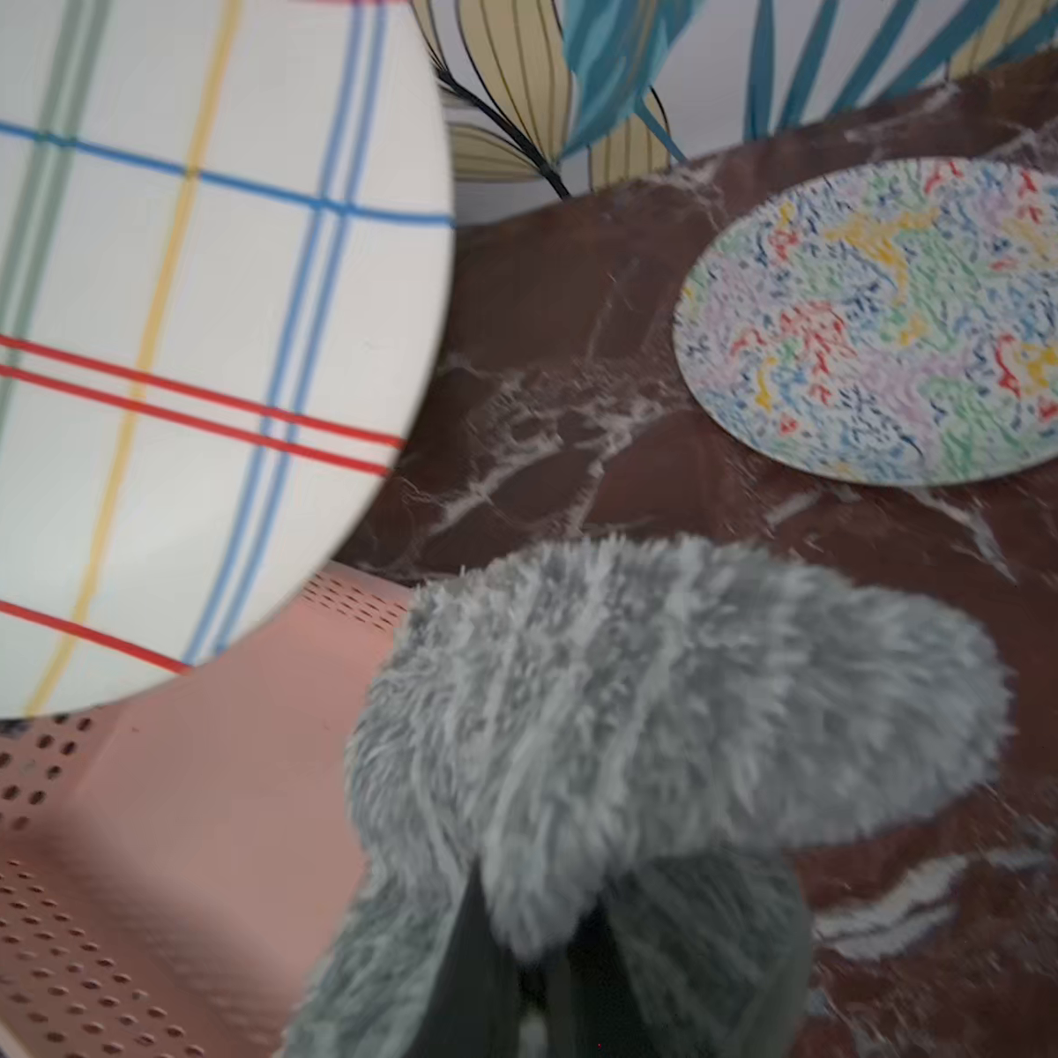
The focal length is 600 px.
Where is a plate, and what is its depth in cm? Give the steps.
Position in the image: (926, 321)
Edge pixels: (902, 160), (946, 483)
Size in pixels = sqrt((946 - 902)^2 + (483 - 160)^2) = 326 px
Real size: about 14.7 cm
Distance from the camera = focal length * real size / size in pixels = 600 * 14.7 / 326 = 27.1 cm
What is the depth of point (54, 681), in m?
0.138
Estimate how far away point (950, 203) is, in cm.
26.7
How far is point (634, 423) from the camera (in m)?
0.371
